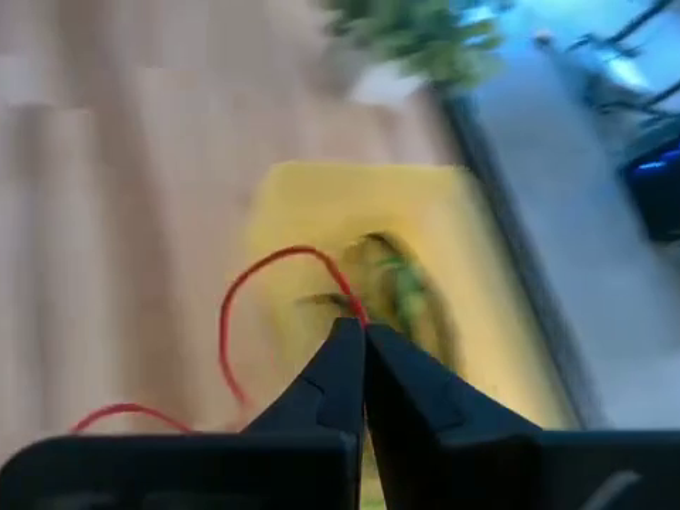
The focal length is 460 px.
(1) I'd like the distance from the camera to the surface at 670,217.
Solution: roughly 2306 mm
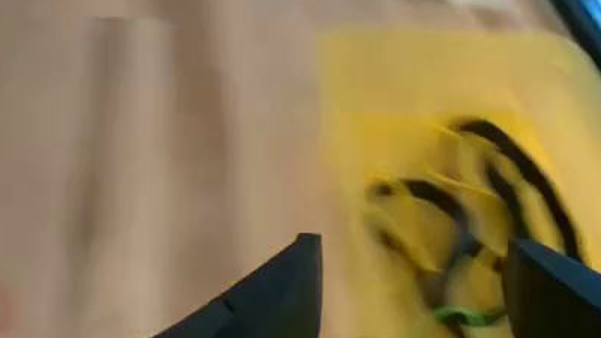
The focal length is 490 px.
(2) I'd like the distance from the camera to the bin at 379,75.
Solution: roughly 316 mm
